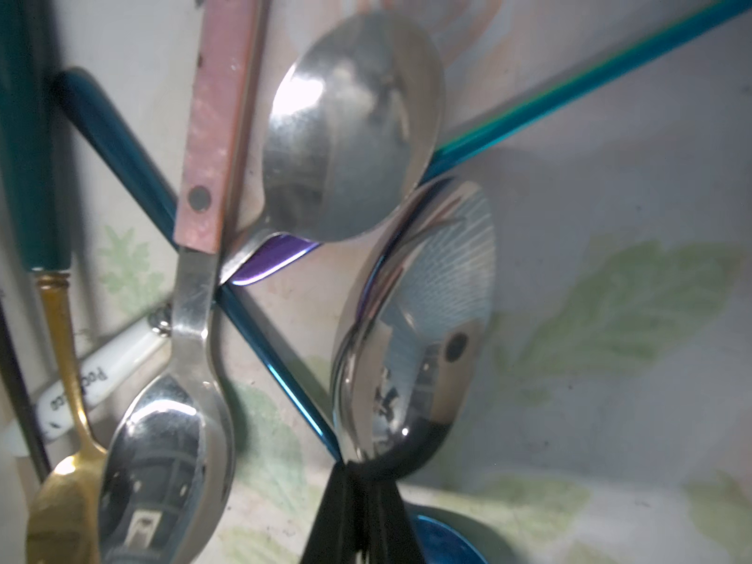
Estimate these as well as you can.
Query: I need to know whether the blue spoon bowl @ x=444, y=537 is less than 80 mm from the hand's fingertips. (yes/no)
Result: yes
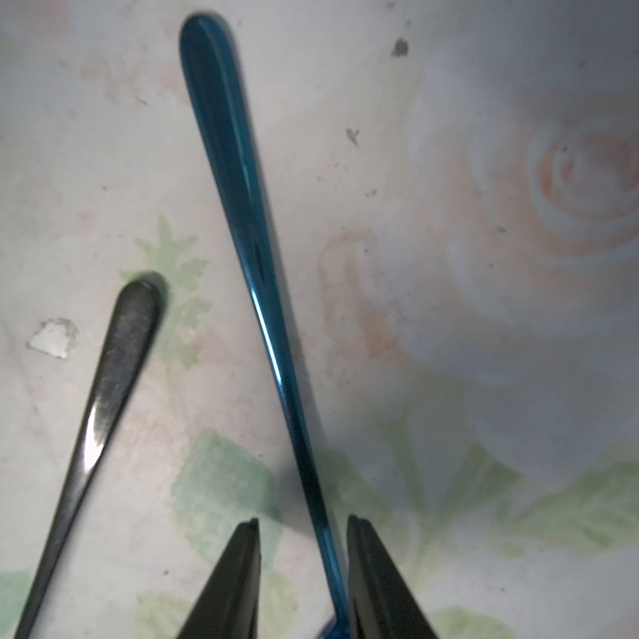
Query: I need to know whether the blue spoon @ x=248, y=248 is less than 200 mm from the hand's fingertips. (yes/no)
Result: yes
